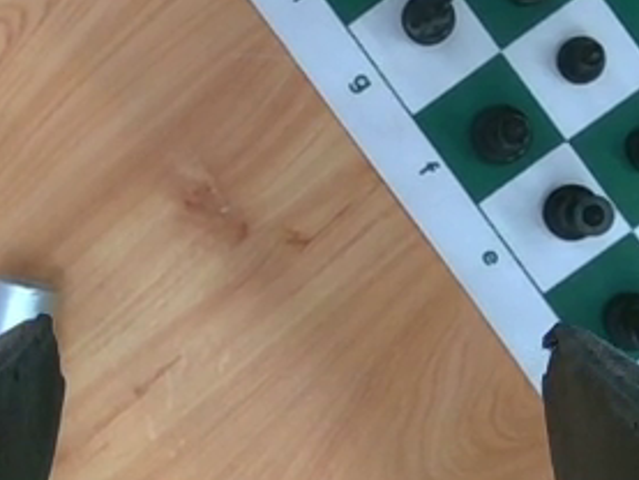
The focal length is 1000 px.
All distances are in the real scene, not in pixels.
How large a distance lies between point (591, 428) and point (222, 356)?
0.231 meters

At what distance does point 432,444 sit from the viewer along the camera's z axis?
13.48 inches

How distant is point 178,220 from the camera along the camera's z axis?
344mm

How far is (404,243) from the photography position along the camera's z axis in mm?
339

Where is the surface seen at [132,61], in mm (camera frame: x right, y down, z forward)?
(-64, -62, 342)

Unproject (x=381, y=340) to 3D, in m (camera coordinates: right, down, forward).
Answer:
(0.021, 0.034, 0.342)

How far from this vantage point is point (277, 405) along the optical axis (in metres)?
0.345

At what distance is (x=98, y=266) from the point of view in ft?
1.136

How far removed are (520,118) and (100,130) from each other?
142 millimetres

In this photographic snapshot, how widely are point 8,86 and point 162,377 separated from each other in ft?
0.375

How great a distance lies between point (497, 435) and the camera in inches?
13.42

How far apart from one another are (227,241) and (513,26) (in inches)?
4.74

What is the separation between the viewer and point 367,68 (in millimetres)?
336

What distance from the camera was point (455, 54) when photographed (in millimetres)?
334

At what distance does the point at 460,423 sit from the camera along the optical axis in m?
0.341

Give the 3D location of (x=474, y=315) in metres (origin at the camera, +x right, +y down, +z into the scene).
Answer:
(0.052, 0.025, 0.339)
